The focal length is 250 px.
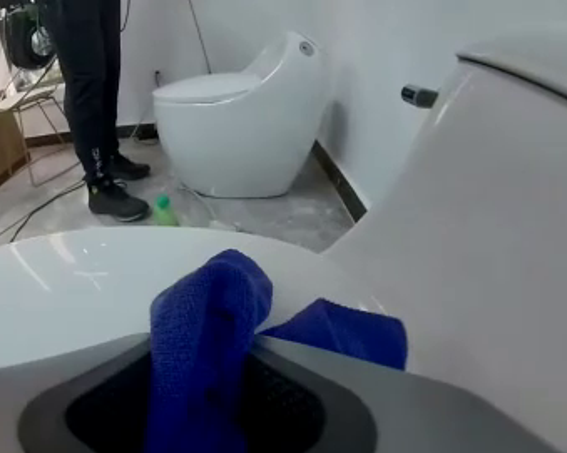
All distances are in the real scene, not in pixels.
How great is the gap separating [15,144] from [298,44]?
179.8 centimetres

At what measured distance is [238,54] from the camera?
1.285 m

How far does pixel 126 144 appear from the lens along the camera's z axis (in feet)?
4.592

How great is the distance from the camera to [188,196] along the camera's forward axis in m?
1.010

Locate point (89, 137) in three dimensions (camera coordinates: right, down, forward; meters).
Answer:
(-0.666, -0.312, 0.673)

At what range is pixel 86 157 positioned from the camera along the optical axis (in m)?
0.702

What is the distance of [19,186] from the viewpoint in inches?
36.04

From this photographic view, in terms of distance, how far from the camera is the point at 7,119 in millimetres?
865

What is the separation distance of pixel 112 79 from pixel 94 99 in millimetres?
235

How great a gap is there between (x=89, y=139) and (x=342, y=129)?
3.317ft

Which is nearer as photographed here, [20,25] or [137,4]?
[20,25]

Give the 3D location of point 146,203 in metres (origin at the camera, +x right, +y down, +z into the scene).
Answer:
(-0.523, -0.085, 0.872)

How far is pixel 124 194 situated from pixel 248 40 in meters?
1.128

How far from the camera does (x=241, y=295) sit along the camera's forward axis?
94 millimetres

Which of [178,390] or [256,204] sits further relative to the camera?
[256,204]

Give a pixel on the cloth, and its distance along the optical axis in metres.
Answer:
(198, 341), 0.080 metres

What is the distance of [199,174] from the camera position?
3.084 ft
